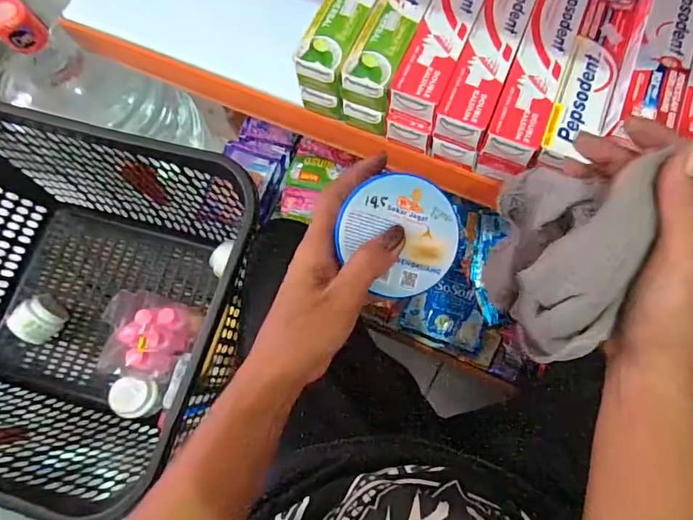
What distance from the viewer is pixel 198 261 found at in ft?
2.90

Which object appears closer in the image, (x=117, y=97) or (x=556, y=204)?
(x=556, y=204)

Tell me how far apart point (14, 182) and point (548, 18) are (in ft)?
2.89

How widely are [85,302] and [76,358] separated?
3.88 inches

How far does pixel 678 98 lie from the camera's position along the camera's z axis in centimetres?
32.9

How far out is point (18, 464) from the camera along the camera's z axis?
590 mm

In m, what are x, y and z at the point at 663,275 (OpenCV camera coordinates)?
(0.156, 0.007, 0.205)

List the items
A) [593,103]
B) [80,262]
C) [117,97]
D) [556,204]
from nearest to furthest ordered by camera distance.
[556,204] < [593,103] < [117,97] < [80,262]

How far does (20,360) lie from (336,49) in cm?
78.9

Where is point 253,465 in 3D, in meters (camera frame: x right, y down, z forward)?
(-0.055, 0.125, 0.286)

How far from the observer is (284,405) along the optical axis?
0.940 feet

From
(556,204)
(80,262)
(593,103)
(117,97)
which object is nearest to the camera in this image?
(556,204)

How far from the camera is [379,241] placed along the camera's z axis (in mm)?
276

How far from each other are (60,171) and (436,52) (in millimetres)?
692

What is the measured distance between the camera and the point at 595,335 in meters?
0.23

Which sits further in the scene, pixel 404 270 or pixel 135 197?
pixel 135 197

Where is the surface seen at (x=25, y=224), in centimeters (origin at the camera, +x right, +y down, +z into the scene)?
(-56.3, -6.3, 89.3)

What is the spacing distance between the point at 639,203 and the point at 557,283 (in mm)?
56

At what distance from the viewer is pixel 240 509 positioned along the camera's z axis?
294mm

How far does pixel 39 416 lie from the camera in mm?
758

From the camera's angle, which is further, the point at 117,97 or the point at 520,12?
the point at 117,97

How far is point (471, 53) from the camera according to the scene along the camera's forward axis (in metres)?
0.40

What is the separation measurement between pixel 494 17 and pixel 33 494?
0.68 meters
